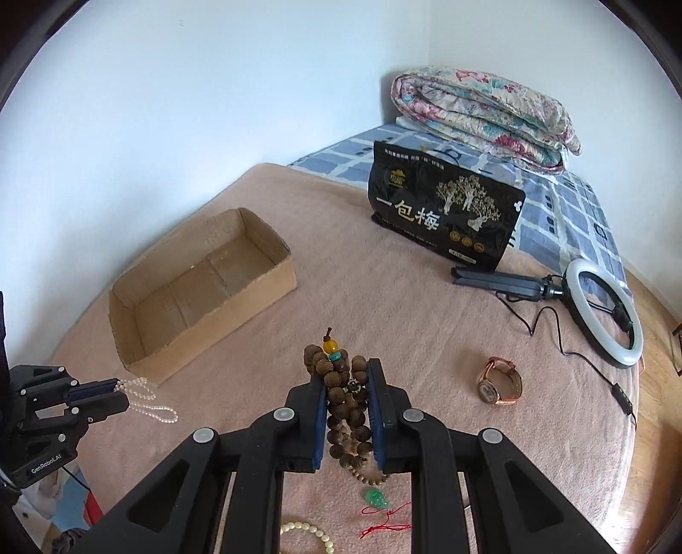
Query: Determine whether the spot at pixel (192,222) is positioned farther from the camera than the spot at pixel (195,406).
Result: Yes.
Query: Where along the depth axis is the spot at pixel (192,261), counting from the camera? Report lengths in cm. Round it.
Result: Approximately 38 cm.
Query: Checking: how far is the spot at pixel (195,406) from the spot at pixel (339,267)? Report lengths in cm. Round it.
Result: Approximately 28 cm.
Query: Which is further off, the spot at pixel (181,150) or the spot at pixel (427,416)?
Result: The spot at pixel (181,150).
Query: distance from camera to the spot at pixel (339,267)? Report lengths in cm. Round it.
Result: Approximately 39 cm.
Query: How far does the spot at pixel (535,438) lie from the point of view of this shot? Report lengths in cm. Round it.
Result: Approximately 22 cm.
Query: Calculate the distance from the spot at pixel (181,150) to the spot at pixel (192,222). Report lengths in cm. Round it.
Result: Approximately 16 cm.
